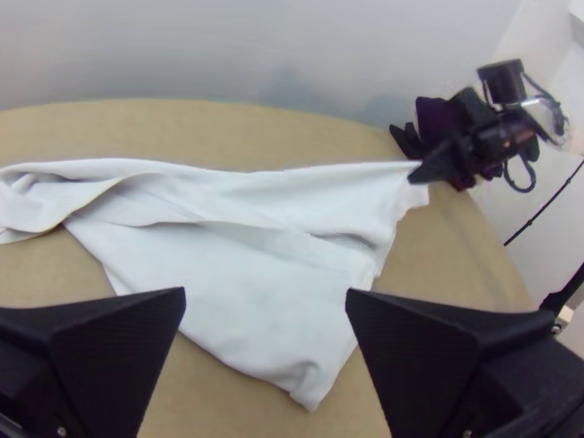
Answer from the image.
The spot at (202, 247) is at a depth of 28 cm.
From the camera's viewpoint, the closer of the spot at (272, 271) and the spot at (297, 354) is the spot at (297, 354).
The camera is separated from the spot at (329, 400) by 23 cm.
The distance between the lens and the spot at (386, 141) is 72 cm.
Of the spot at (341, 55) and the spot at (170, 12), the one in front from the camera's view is the spot at (170, 12).
